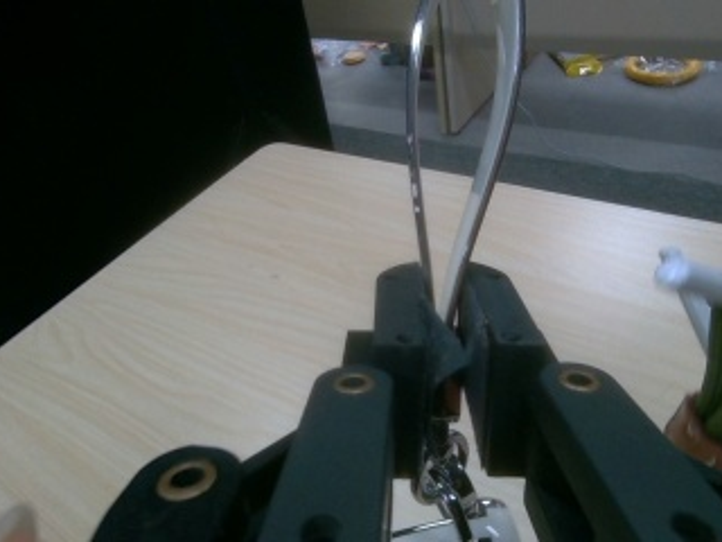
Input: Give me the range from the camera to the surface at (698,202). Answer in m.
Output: Approx. 1.31 meters.
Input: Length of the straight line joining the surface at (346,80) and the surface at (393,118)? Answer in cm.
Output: Approx. 52 centimeters.
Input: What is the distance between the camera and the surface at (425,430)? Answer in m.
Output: Approx. 0.08 meters.
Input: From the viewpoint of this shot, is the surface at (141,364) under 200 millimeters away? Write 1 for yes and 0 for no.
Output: 0
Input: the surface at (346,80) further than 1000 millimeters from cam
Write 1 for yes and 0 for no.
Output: 1
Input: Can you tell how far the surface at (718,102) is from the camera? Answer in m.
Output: Approx. 1.63 meters.
